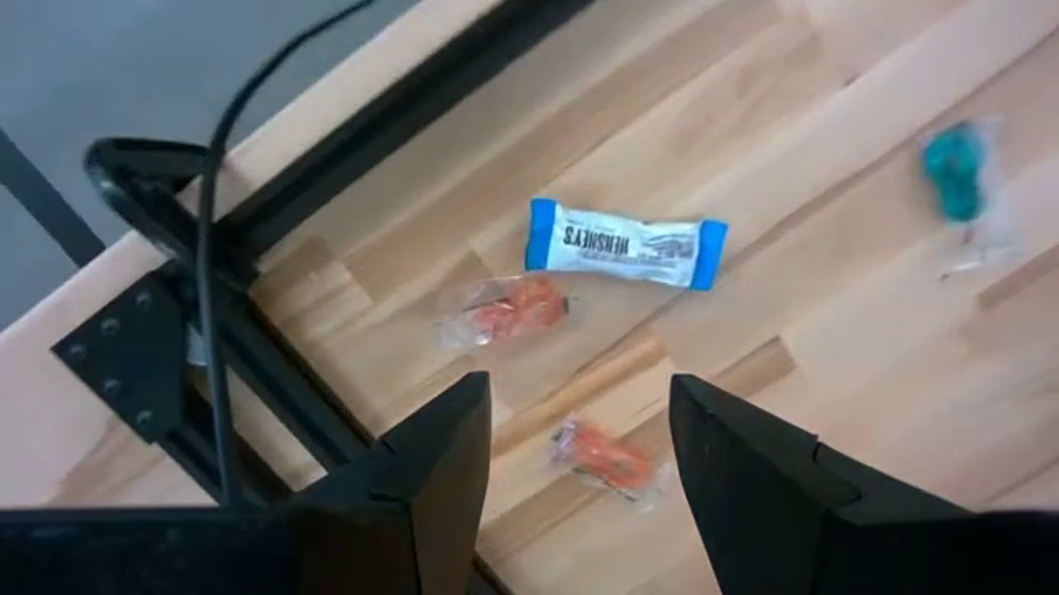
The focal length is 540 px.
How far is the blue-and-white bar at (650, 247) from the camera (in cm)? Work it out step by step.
True size ≈ 9.1 cm
Endpoints: (526, 234), (722, 256)
Size in pixels = √((722 - 526)² + (256 - 234)²) = 197 px
Depth = focal length × true size / size in pixels = 540 × 9.1 / 197 = 24.9 cm
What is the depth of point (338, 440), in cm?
25.9
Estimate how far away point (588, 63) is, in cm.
24.0
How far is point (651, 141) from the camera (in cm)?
24.9
